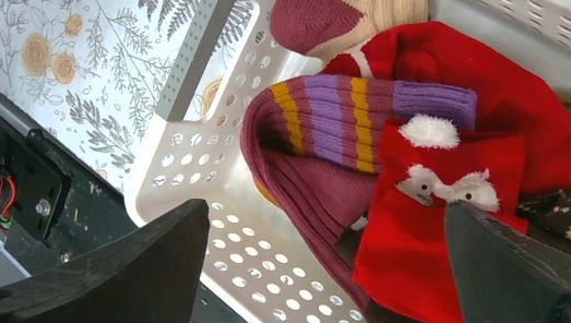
Estimate the camera's range to the surface at (456, 4).
Answer: around 0.264 meters
What is the depth value of the surface at (343, 167)?
Answer: around 0.278 meters
Estimate, in the real 3D scene, the distance from the surface at (456, 4) to the surface at (491, 240).
Answer: around 0.200 meters
For this image, determine the depth of the surface at (46, 120).
Answer: around 0.450 meters
Report the depth value at the surface at (435, 123).
Answer: around 0.219 meters
Compare the depth of the surface at (368, 153) and the surface at (491, 240); which is closer to the camera?
Answer: the surface at (491, 240)
